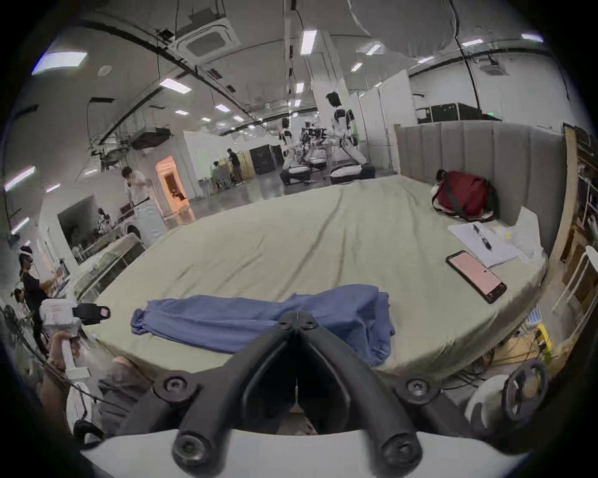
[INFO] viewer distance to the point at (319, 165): 4.626 m
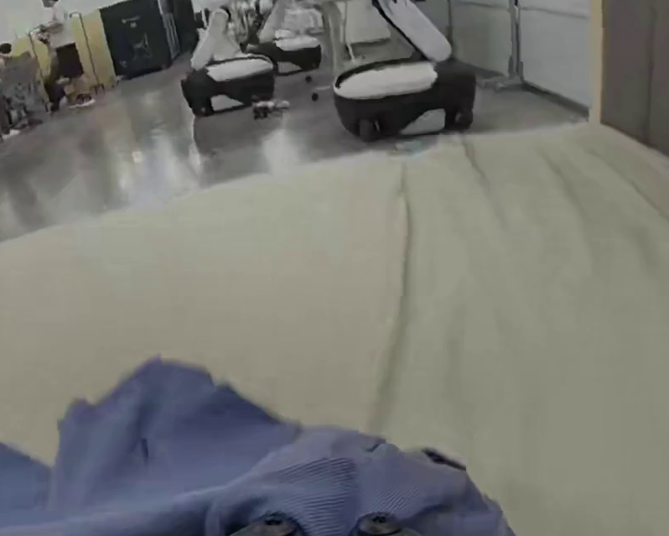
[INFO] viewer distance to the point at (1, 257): 0.750 m
